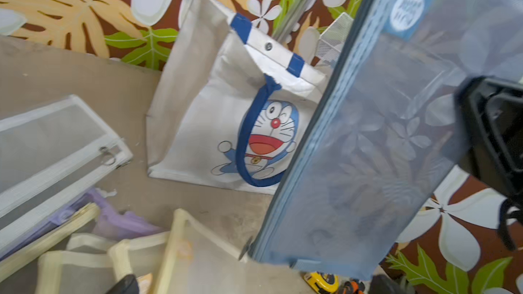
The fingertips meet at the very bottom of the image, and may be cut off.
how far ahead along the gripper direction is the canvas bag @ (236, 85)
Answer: 26.8 cm.
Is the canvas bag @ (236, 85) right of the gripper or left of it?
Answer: Left.
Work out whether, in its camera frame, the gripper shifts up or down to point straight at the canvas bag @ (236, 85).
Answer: Up.
